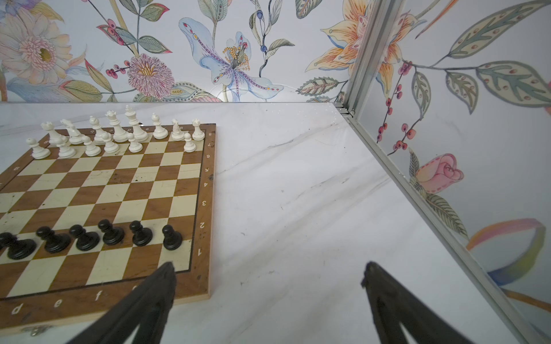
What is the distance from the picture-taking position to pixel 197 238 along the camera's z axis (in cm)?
18.2

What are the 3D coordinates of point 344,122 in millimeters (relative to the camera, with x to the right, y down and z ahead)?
(151, -75, 384)

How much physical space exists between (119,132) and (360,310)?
345 millimetres

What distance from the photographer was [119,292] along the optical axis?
148 mm

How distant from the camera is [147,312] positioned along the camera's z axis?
0.075 m

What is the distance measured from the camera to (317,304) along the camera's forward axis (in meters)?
0.163

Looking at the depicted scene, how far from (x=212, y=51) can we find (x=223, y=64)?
3.3 cm

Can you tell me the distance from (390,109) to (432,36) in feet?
0.396

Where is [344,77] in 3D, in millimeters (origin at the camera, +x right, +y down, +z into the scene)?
(186, -193, 467)

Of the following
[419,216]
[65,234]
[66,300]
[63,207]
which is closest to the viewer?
[66,300]

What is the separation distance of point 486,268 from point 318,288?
237 mm

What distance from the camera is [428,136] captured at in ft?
1.010

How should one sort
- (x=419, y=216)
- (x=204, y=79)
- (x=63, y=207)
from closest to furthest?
(x=63, y=207), (x=419, y=216), (x=204, y=79)

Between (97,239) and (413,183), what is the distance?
0.440 metres

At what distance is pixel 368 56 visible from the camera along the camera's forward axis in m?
0.413

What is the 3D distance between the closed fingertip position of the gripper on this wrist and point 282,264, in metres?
0.100

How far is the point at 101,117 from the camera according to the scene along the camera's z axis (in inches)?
13.68

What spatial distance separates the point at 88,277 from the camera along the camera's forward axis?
0.154 metres

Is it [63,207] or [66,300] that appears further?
[63,207]

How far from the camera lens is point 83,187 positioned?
216 mm

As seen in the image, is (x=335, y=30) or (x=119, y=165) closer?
(x=119, y=165)

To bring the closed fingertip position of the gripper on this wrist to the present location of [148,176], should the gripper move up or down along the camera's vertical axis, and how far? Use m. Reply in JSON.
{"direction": "up", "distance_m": 0.035}

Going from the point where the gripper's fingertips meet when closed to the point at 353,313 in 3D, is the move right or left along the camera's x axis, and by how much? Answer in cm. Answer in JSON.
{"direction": "right", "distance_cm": 7.3}

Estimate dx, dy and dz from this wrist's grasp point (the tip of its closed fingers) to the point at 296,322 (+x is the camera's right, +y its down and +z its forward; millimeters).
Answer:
(24, 69, 59)

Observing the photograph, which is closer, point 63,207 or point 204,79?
point 63,207

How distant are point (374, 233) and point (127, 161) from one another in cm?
31.1

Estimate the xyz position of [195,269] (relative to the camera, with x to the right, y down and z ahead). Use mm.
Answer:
(-62, 84, 163)
